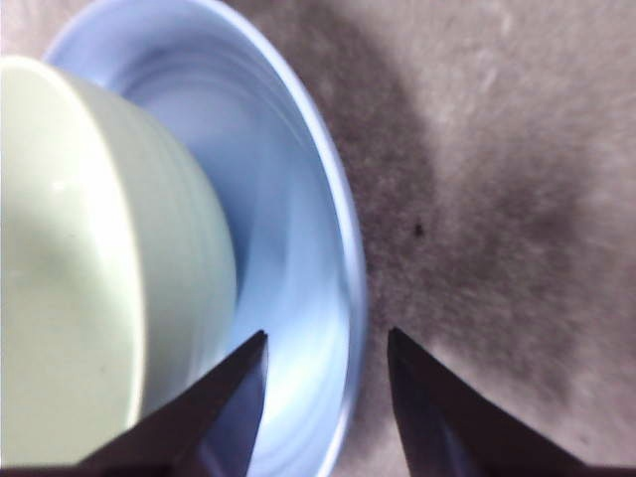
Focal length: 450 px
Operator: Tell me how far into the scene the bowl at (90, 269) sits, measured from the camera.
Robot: 18.8cm
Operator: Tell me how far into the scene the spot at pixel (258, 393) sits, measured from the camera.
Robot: 10.9cm
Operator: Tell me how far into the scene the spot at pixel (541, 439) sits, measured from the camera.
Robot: 7.2cm
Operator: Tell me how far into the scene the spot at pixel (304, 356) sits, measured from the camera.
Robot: 15.1cm
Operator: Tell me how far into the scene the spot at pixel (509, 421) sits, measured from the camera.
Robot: 7.7cm
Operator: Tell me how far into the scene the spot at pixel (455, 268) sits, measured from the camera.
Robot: 12.2cm
